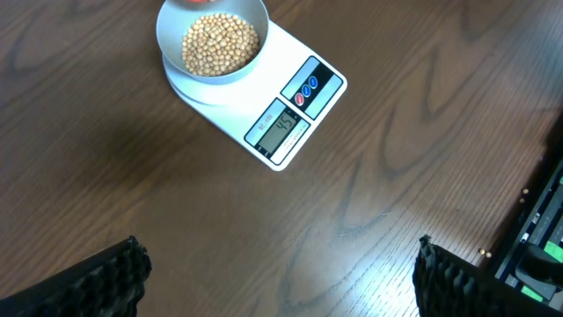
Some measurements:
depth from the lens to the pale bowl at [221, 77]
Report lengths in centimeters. 30.5
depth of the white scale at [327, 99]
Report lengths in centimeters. 36.7
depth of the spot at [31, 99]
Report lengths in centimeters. 36.9
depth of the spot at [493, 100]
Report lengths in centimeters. 39.2
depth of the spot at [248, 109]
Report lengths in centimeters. 35.2
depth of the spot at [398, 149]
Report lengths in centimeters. 37.5
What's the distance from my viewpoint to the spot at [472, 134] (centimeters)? 38.3
